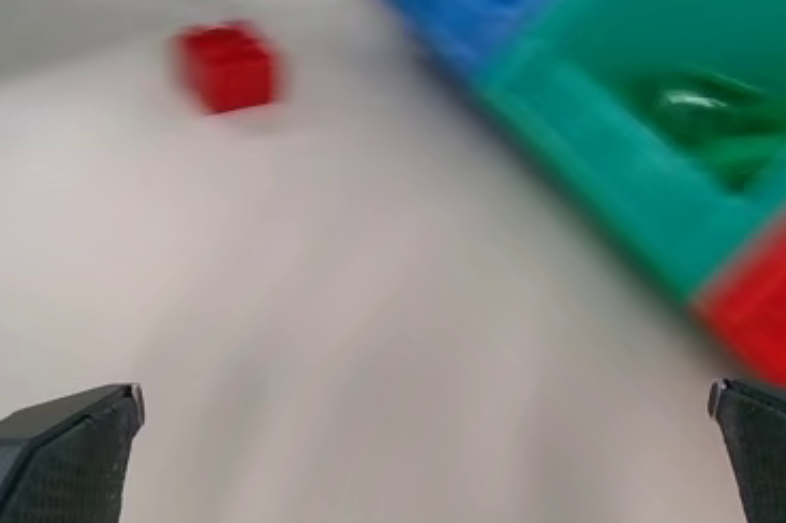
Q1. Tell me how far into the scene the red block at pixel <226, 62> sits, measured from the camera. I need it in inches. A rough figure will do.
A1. Depth: 12 inches.

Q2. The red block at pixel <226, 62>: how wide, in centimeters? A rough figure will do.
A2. Just about 4 centimeters.

